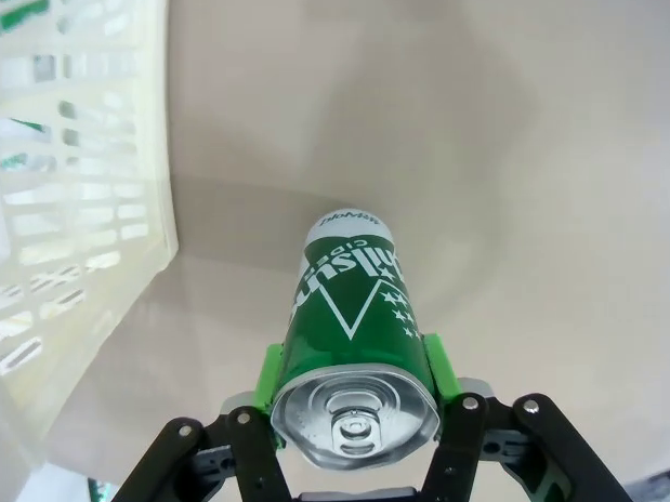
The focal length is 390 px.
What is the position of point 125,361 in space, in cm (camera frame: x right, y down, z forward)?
(-17.6, 9.3, 28.8)

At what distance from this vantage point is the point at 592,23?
173 millimetres

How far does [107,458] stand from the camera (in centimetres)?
35.7

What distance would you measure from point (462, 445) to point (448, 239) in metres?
0.17

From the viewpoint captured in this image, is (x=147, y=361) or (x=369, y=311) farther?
(x=147, y=361)

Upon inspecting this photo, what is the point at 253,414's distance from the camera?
10.5 cm

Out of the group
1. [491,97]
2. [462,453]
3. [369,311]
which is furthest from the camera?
[491,97]

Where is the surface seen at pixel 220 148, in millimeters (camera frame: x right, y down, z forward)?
(-66, -59, 214)

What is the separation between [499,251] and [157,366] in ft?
0.90

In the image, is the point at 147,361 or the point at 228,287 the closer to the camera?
the point at 228,287

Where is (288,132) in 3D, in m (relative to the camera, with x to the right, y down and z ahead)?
(-0.026, -0.066, 0.210)

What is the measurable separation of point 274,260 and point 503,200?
0.487 ft

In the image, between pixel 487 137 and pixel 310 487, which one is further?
pixel 310 487

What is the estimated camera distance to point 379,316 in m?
0.12

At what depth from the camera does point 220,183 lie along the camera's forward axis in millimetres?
223

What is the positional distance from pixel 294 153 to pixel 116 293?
12.3 centimetres

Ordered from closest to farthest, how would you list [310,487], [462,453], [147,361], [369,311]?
[462,453] → [369,311] → [147,361] → [310,487]

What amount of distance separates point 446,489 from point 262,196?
7.38 inches

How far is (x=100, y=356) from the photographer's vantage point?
286mm

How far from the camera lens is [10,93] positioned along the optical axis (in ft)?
0.34

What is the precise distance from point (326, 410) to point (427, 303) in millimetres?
166

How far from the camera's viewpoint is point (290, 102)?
0.20 m

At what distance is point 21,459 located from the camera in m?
0.08
